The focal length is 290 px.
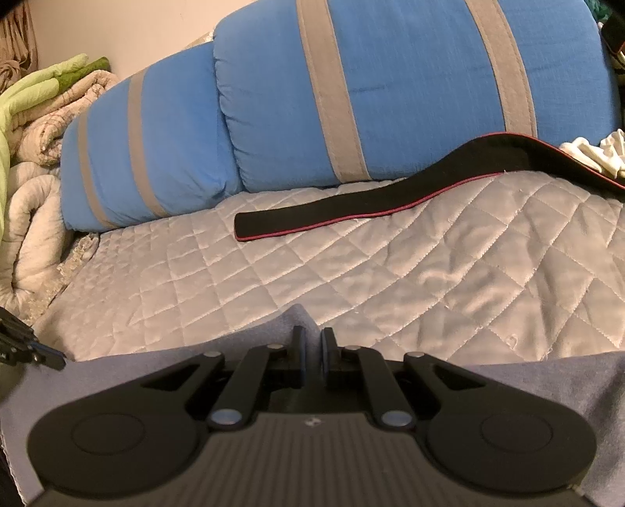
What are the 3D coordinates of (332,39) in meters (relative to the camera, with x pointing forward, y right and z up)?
(0.278, 0.027, 0.277)

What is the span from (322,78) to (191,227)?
0.942ft

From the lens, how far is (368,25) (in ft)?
0.833

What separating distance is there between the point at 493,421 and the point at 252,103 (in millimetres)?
424

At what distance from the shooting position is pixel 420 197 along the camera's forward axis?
0.901 ft

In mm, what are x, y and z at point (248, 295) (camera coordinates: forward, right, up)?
(274, -59, -30)

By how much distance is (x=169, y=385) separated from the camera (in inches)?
2.77

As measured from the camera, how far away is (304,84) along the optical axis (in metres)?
0.318

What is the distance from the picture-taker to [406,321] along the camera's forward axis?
0.189 meters

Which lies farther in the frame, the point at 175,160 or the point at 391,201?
the point at 175,160

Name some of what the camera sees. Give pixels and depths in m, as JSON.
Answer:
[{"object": "bed", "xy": [352, 265], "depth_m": 0.260}]

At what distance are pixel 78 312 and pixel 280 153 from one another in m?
0.417

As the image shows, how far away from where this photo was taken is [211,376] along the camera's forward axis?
0.075 metres

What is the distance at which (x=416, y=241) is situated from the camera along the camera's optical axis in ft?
0.808

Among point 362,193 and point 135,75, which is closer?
point 362,193

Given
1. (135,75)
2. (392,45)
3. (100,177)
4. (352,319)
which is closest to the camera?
(352,319)

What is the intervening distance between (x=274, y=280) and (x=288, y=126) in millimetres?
211

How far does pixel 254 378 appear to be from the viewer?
75 mm
